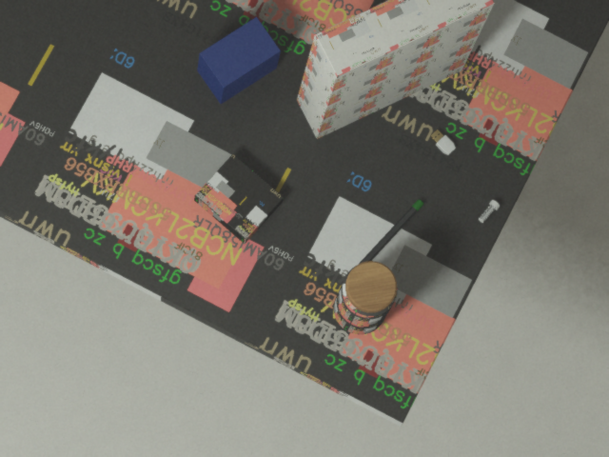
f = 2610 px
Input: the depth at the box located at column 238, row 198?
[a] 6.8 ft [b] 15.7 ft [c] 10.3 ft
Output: [c] 10.3 ft
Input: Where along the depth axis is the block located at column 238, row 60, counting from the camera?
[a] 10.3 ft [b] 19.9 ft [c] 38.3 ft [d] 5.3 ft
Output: [a] 10.3 ft
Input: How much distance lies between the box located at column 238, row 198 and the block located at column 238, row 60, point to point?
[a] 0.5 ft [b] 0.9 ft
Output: [a] 0.5 ft
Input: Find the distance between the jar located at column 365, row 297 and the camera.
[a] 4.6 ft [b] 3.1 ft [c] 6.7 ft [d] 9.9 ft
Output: [d] 9.9 ft
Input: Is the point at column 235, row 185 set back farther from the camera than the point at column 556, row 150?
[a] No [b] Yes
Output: [a] No
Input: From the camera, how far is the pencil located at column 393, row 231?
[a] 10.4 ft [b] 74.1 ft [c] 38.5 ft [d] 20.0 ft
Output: [a] 10.4 ft
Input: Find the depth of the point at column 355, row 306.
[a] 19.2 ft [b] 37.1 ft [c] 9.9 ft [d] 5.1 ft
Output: [c] 9.9 ft
